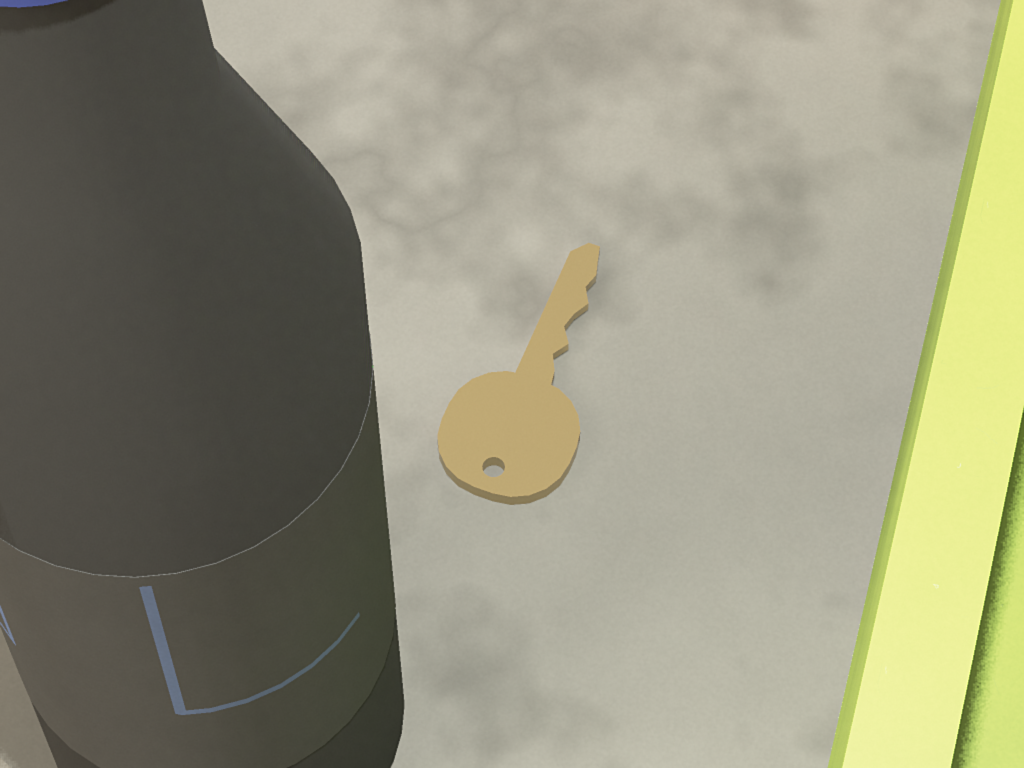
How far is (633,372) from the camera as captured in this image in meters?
0.494

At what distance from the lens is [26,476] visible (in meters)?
0.327

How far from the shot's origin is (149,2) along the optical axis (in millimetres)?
278

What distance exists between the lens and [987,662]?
46.3 cm

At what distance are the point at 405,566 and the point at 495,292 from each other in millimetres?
58

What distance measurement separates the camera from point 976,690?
460 millimetres

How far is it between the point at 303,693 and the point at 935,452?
4.05 inches

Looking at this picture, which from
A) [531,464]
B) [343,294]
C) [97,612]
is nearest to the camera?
[343,294]

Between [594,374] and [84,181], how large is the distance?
21.0 centimetres

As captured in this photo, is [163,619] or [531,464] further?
[531,464]

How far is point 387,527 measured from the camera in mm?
401

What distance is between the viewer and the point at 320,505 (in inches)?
13.96

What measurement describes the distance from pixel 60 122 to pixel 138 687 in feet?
0.383

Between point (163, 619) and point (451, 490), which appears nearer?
point (163, 619)

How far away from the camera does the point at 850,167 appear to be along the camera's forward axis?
0.516 meters

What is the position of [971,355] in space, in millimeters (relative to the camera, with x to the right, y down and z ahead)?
(60, -4, 357)

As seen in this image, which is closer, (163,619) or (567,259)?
(163,619)

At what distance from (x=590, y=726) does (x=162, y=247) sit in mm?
179

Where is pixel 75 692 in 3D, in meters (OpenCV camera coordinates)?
(-0.062, 0.044, 0.388)

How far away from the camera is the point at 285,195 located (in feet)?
1.055

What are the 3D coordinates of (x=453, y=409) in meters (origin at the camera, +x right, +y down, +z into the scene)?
(-0.010, 0.005, 0.487)

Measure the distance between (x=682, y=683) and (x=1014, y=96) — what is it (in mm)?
132

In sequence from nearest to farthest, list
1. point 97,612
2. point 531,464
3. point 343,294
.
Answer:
point 343,294, point 97,612, point 531,464
